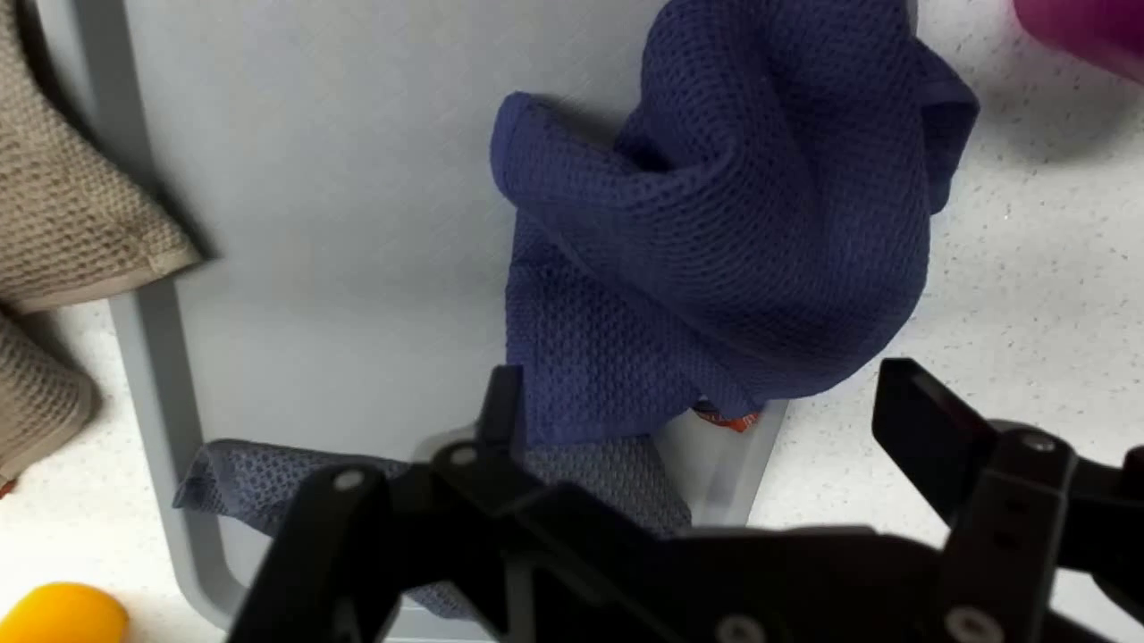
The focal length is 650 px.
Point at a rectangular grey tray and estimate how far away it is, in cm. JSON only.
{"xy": [299, 110], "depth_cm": 25.5}
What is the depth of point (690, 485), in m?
0.363
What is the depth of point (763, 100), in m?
0.196
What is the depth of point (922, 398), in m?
0.136
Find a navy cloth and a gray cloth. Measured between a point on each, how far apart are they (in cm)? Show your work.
Navy cloth: pixel (720, 244), depth ≈ 20.5 cm
Gray cloth: pixel (244, 479), depth ≈ 32.2 cm
Difference in the image plane ≈ 23.4 cm
Depth difference = 32.2 - 20.5 = 11.7 cm
Distance = sqrt(difference in the image plane^2 + depth difference^2) = sqrt(23.4^2 + 11.7^2) = 26.2 cm
